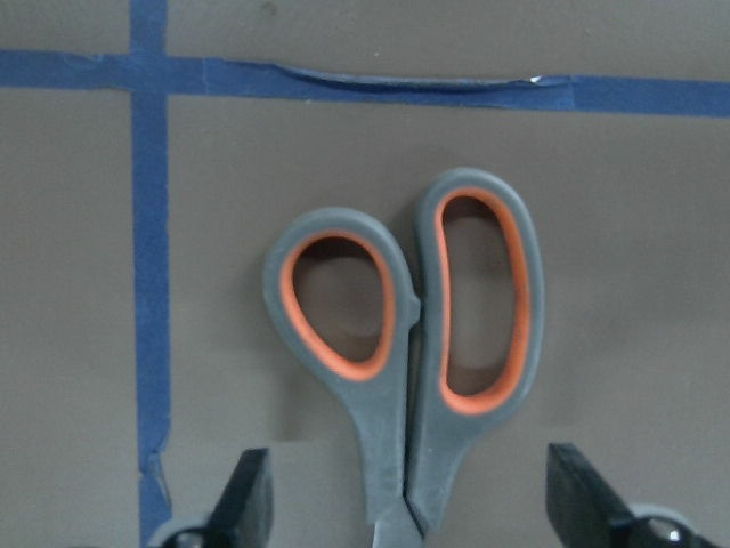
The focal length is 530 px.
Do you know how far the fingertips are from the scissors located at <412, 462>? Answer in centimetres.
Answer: 0.7 cm.
